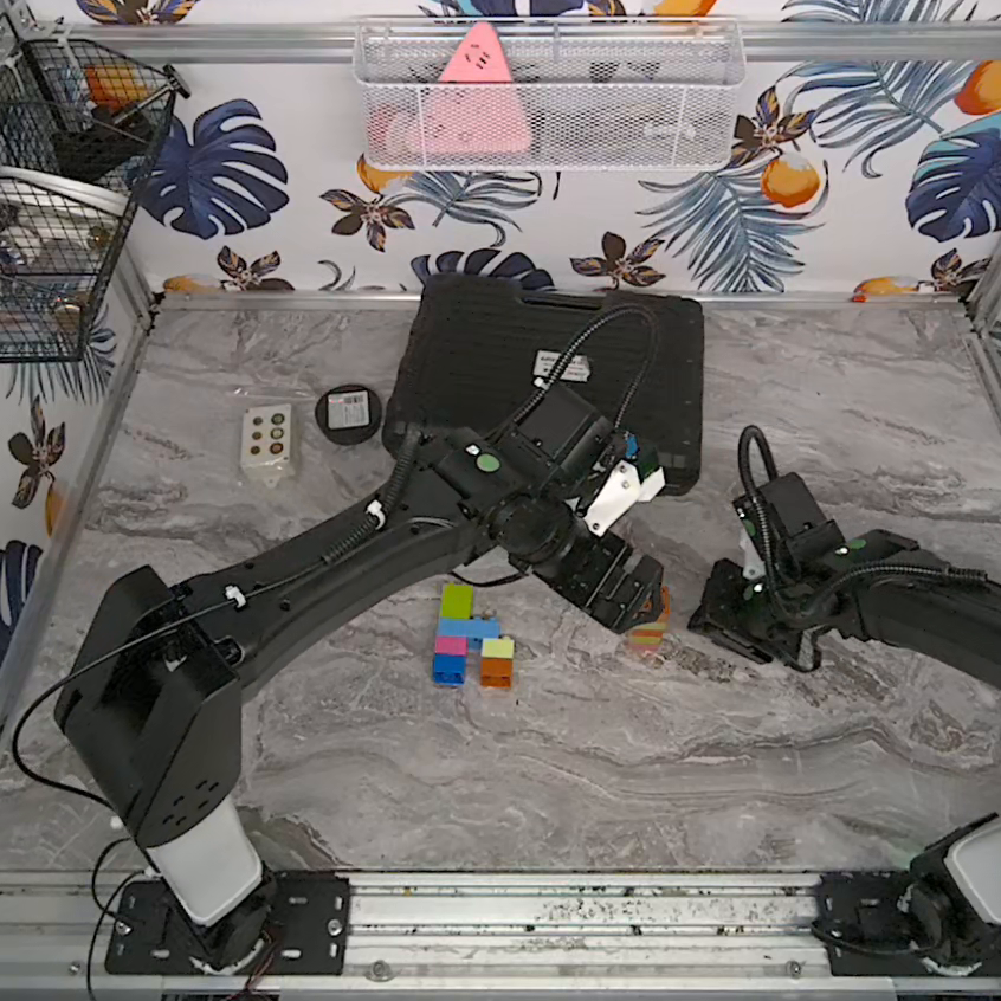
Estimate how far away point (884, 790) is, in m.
0.835
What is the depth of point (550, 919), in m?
0.769
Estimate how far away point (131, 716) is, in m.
0.474
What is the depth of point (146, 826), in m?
0.452
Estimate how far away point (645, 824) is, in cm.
81.6
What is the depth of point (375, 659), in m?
0.919
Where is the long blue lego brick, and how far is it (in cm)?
(465, 624), 91.9 cm
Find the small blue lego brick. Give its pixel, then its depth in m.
(449, 670), 0.893 m
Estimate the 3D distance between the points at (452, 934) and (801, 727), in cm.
38.1
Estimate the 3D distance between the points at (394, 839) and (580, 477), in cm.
40.6
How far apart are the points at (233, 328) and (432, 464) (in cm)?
71.8
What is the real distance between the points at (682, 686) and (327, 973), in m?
0.409
